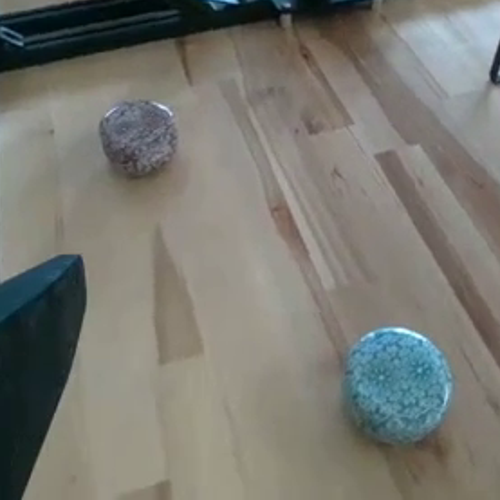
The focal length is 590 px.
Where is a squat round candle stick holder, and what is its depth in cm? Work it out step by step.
Position in the image: (396, 385)
Edges: (388, 443), (407, 329)
Size in the image = √((407 − 388)² + (443 − 329)²) = 116 px
Actual size ≈ 6.6 cm
Distance from the camera = focal length × actual size ÷ size in the image = 590 × 6.6 ÷ 116 = 33.6 cm
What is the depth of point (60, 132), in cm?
54.0
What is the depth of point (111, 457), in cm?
35.3
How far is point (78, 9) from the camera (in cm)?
63.3
